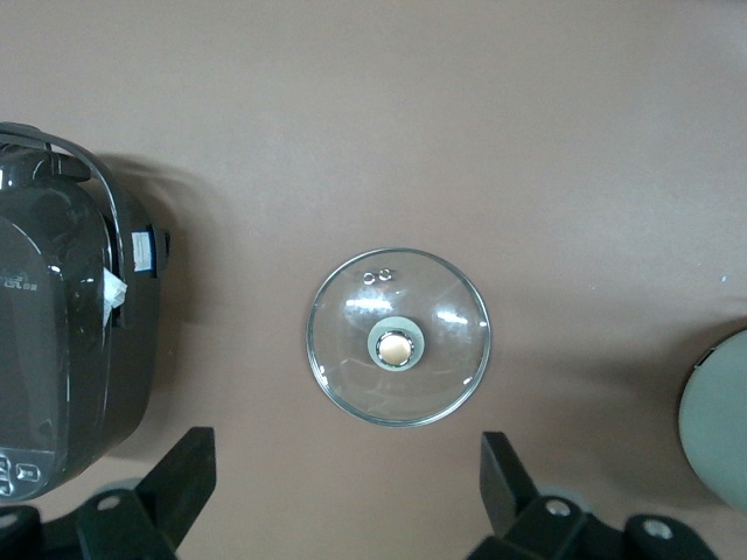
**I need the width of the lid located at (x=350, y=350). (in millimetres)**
The estimated width of the lid located at (x=350, y=350) is 243 mm.

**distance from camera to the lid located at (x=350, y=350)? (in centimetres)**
The camera sees the lid located at (x=350, y=350) at a depth of 60.4 cm.

